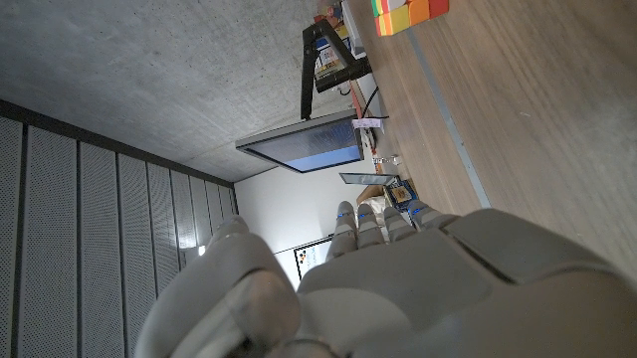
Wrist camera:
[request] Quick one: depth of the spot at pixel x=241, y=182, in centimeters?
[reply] 263.9 centimeters.
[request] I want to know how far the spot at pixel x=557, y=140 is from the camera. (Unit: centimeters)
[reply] 14.0 centimeters.
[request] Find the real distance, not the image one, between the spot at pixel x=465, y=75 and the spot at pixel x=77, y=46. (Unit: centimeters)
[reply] 138.5 centimeters.
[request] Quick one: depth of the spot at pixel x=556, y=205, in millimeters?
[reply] 155 millimeters.
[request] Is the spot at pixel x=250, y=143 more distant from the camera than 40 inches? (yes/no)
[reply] No.
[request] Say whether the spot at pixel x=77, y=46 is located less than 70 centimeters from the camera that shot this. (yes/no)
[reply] No.
